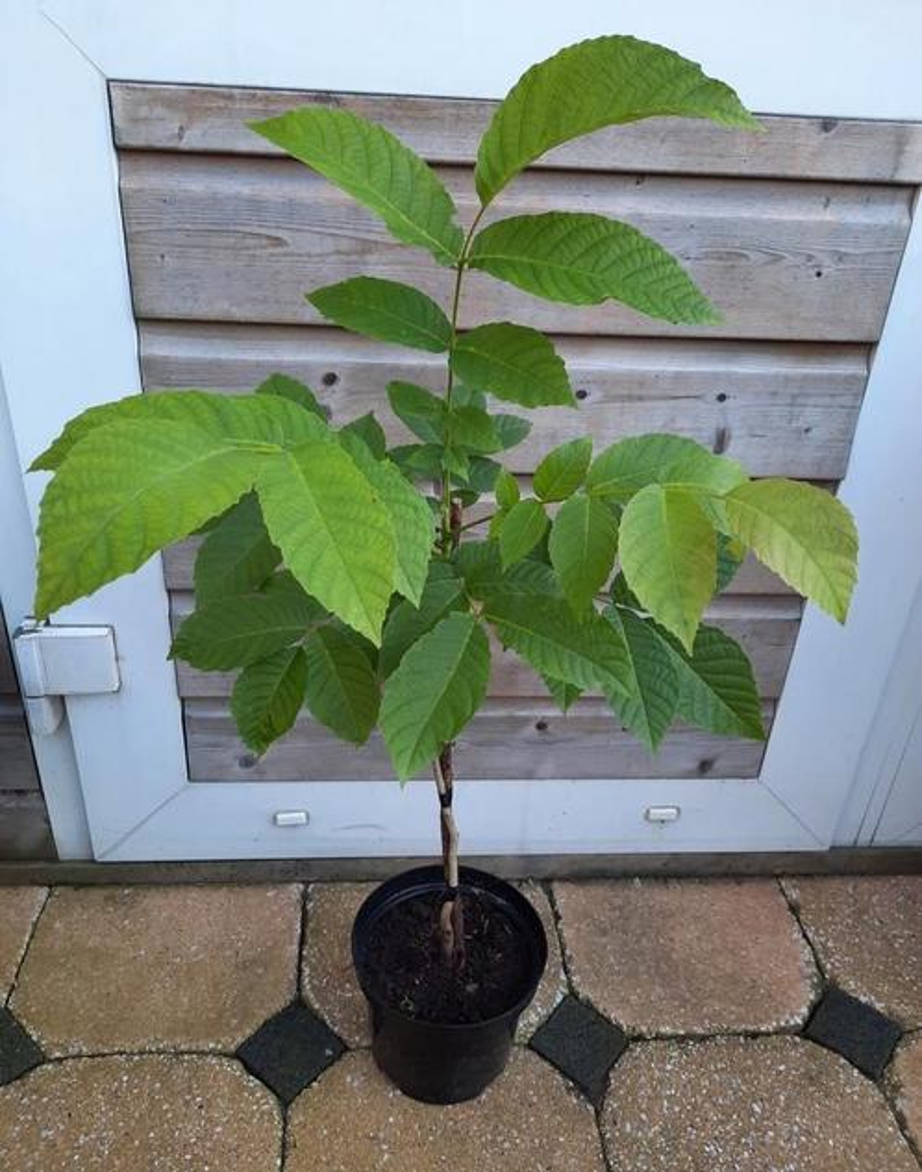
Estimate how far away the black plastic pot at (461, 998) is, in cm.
122.5
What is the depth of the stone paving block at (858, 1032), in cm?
137.0
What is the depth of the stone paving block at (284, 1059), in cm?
130.2
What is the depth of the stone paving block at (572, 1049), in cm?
133.1
